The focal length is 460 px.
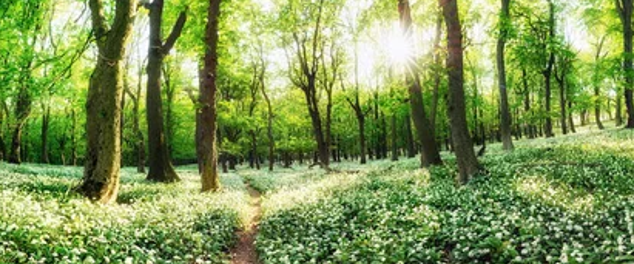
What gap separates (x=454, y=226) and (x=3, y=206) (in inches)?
368

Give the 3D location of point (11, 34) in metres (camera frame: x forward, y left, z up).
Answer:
(14.35, 10.21, 3.27)

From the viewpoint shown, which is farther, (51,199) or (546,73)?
(546,73)

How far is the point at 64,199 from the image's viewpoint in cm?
1108

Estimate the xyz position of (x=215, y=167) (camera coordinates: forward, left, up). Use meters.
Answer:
(20.20, 4.62, -1.60)

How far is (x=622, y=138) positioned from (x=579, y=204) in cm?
1814

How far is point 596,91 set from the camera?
178 ft

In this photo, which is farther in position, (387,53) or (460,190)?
(387,53)

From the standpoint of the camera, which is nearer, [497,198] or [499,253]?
[499,253]

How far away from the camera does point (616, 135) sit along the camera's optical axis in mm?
28602

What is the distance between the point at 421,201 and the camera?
13.4m

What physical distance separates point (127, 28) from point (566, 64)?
43.2 meters

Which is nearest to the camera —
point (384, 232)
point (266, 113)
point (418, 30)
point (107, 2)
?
point (384, 232)

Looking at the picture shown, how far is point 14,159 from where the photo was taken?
113 feet

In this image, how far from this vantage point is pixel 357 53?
46.1 m

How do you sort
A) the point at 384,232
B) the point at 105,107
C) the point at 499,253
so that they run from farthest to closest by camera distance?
the point at 105,107, the point at 384,232, the point at 499,253

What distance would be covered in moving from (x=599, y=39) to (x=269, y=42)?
39100 millimetres

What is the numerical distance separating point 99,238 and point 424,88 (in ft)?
126

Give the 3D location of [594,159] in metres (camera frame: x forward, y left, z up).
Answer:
(17.40, -9.65, -1.01)

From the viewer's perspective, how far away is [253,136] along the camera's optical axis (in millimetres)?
57178

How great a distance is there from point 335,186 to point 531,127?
216 ft

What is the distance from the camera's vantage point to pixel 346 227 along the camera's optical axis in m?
11.3

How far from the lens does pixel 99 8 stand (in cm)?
1271
